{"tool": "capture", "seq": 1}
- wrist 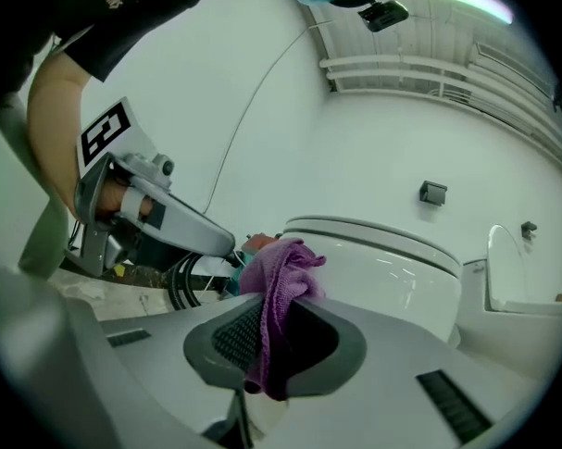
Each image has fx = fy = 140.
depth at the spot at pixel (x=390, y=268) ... 122 millimeters.
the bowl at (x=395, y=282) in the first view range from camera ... 109 millimeters.
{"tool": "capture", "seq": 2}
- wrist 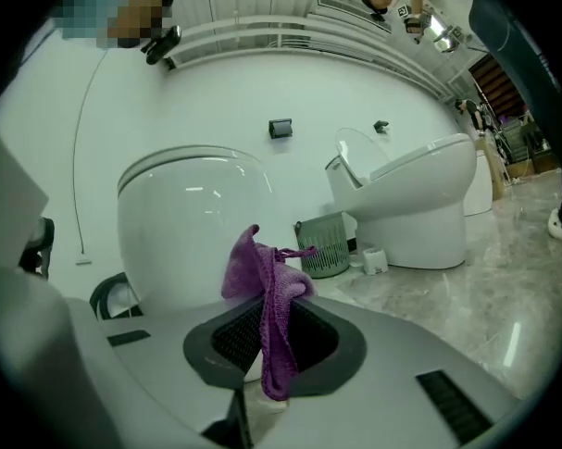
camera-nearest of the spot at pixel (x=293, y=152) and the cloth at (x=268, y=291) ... The cloth at (x=268, y=291).
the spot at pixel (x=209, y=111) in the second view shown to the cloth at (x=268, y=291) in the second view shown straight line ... 1543 millimeters.
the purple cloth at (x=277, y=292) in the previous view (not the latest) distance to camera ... 92 millimeters.
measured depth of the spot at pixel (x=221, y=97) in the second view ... 1000 millimeters.
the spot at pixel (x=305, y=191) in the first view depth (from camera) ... 1188 millimeters.
